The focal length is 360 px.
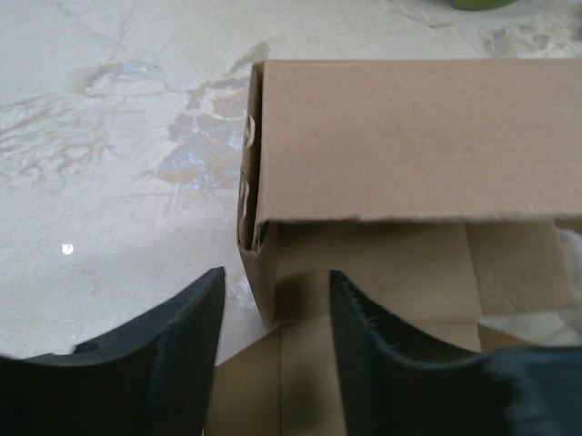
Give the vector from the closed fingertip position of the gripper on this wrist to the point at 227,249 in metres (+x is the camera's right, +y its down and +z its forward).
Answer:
(-0.028, -0.009, 0.040)

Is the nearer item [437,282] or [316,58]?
[437,282]

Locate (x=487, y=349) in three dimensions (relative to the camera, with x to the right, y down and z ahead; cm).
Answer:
(9.5, 6.4, 17.4)

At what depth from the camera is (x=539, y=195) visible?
78 mm

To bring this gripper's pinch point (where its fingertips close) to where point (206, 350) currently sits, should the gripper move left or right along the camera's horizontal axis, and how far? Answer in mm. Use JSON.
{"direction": "left", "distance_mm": 19}

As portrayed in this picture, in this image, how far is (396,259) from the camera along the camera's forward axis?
188mm

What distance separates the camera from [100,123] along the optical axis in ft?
0.696

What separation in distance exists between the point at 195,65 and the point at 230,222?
0.367 feet

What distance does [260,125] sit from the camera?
95 mm

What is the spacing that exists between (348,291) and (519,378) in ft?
0.282

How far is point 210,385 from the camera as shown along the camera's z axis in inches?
4.45

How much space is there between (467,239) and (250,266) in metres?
0.149

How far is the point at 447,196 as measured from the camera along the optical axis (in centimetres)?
7.7

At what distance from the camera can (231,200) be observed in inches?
7.77

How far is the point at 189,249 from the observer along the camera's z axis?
0.187 metres

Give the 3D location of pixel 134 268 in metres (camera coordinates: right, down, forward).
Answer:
(-0.084, 0.025, 0.183)

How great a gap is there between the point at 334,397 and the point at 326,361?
0.63 inches

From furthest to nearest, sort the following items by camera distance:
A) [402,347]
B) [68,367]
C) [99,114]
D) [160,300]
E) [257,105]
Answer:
[99,114], [160,300], [257,105], [402,347], [68,367]

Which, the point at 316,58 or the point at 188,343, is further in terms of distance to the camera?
the point at 316,58

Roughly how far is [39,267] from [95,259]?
28 mm

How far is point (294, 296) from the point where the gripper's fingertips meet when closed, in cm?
3.6

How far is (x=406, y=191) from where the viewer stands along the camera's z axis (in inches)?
3.07

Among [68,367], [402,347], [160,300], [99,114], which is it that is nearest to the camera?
[68,367]

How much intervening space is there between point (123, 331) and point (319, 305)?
11.0cm

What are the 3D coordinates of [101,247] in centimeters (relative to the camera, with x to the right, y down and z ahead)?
(-10.3, 1.4, 18.6)

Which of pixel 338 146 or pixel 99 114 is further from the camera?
pixel 99 114

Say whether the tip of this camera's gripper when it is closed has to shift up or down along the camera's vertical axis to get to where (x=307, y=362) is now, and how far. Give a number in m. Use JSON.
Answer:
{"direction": "down", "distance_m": 0.044}
